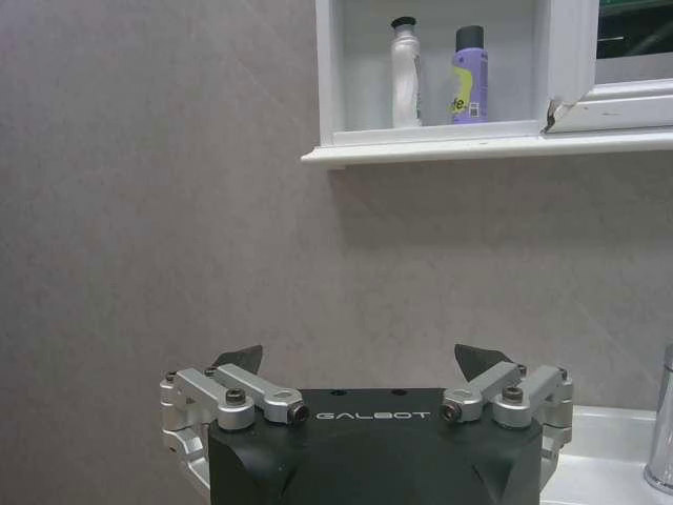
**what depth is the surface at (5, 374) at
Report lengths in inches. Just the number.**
34.0

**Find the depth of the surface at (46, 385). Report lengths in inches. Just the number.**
33.3

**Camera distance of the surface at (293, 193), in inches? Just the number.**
26.2

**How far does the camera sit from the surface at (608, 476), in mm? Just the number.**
549

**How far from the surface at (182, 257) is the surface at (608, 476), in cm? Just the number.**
73.0

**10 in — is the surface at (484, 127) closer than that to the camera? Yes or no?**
No.

